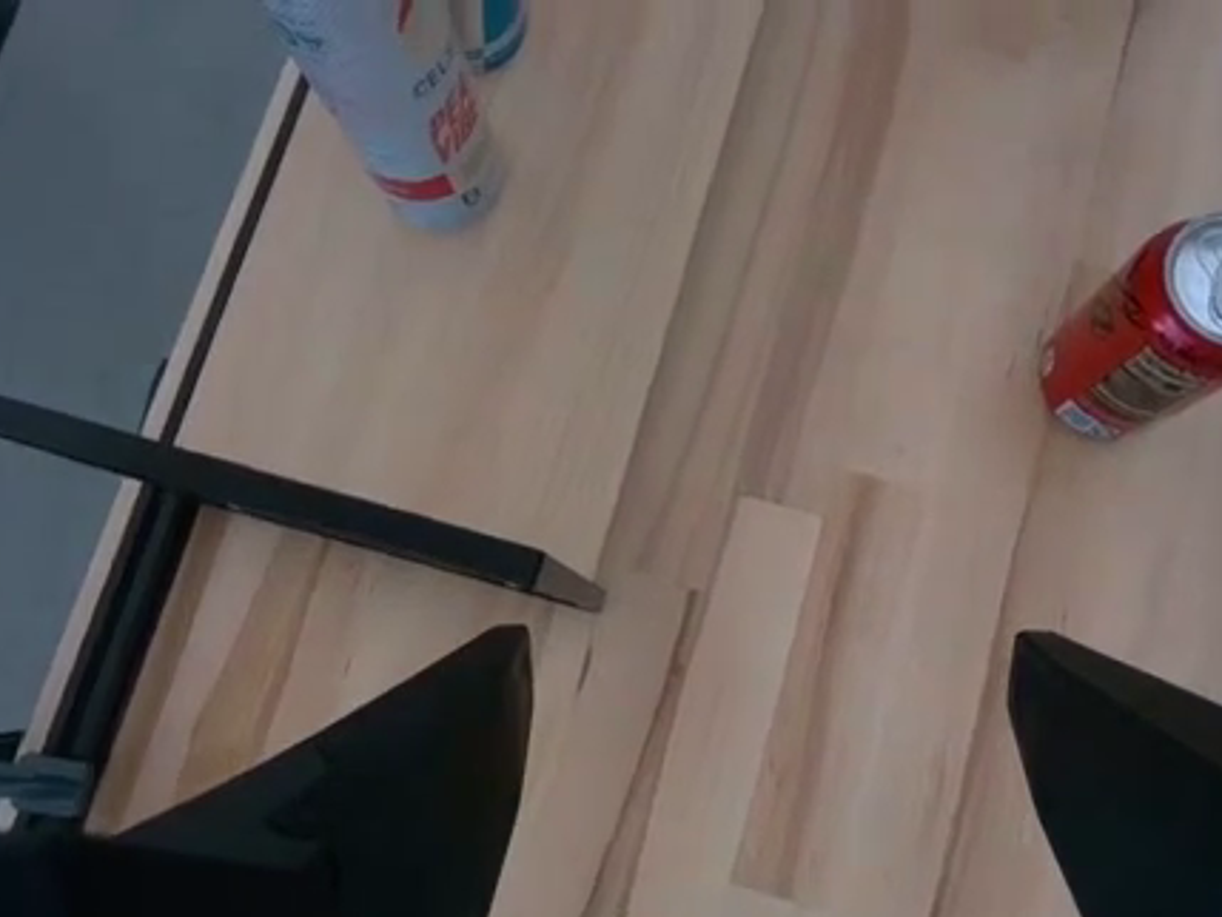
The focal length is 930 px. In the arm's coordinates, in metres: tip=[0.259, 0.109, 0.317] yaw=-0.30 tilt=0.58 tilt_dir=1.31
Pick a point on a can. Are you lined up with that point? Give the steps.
Can: pixel (1192, 317)
Spot straight below the gripper: (754, 726)
Offset right in the image ≈ 0.162 m
Offset up in the image ≈ 0.146 m
Image right, in the arm's axes = (cos(yaw), sin(yaw)) = (cos(-0.30), sin(-0.30)) = (0.955, -0.296)
Image up, in the arm's axes = (-sin(yaw), cos(yaw)) = (0.296, 0.955)
Move = offset right × image right + offset up × image up = 0.162 × (0.955, -0.296) + 0.146 × (0.296, 0.955) = (0.198, 0.091) m
Goal = tip + move = (0.259, 0.109) + (0.198, 0.091) = (0.457, 0.200) m
Distance to move = √(0.198² + 0.091²) = 0.218 m
Lined up (within 0.02 m)? 0.218 ≥ 0.02, so no
